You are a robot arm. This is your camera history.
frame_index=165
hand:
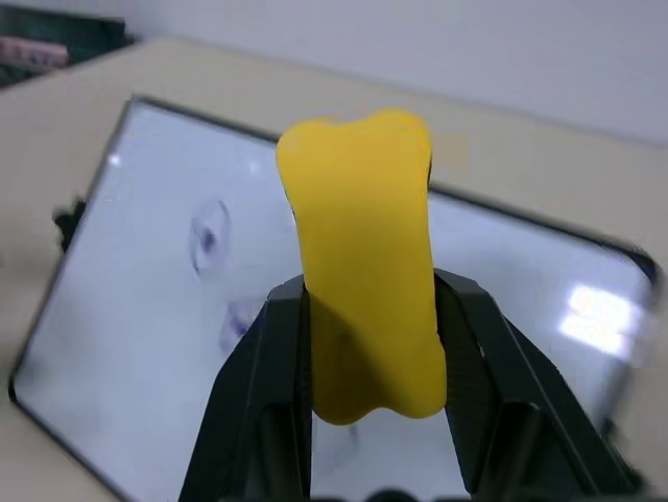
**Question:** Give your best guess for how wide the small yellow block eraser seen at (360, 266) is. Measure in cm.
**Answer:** Maybe 2.6 centimeters.

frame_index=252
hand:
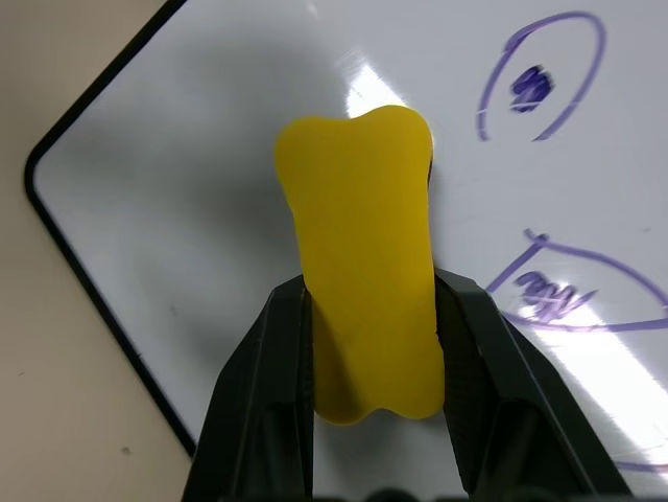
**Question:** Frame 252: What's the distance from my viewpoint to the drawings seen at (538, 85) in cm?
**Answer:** 9.8 centimeters, roughly.

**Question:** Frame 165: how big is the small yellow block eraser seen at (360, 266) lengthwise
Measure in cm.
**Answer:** I make the small yellow block eraser seen at (360, 266) about 6.1 centimeters.

